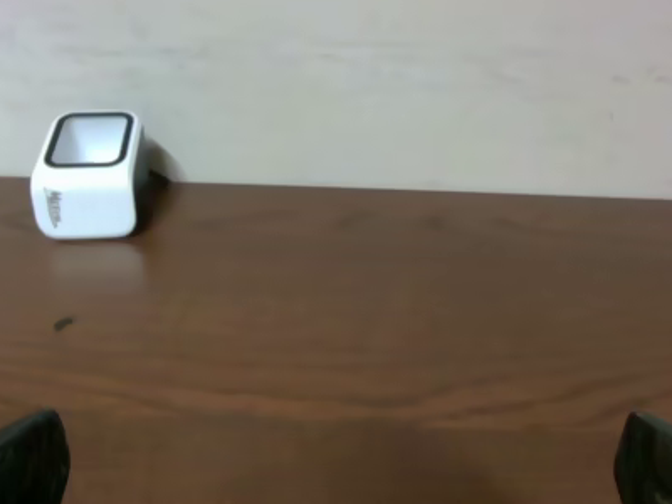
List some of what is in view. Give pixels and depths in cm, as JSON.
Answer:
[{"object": "plain pale wall", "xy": [476, 63], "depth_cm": 54.5}]

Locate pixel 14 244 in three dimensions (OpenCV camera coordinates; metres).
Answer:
(-0.288, -0.007, 0.486)

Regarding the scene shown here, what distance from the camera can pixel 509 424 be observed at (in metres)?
0.32

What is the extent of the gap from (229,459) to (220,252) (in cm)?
22.6

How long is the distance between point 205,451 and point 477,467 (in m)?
0.15

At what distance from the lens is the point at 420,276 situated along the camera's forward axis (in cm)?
45.6

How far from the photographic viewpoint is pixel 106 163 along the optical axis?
19.12 inches

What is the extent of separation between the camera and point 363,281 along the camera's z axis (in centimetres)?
44.6

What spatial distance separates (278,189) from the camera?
23.96 inches

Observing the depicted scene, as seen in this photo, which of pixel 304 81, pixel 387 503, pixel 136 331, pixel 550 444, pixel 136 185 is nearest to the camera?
pixel 387 503

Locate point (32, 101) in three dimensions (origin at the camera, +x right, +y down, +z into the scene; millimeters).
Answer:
(-324, -161, 582)

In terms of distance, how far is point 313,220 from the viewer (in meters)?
0.54

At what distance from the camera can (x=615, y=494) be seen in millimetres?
277

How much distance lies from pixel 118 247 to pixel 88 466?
0.795 ft

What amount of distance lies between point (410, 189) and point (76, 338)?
37.9 centimetres

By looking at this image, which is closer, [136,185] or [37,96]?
[136,185]

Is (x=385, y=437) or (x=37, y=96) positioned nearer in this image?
(x=385, y=437)

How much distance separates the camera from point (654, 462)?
0.269 ft
